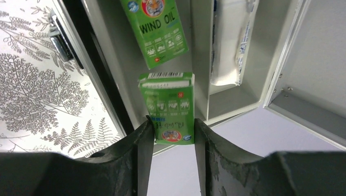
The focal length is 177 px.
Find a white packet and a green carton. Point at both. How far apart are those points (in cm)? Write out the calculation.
White packet: at (226, 41), depth ≈ 14.5 cm
Green carton: at (169, 101), depth ≈ 11.9 cm
Difference in the image plane ≈ 6.9 cm
Depth difference = 14.5 − 11.9 = 2.6 cm
Total distance = √(difference in the image plane² + depth difference²) = √(6.9² + 2.6²) = 7.4 cm
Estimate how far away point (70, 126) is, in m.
0.260
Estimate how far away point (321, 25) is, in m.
0.159
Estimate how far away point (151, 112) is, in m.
0.125
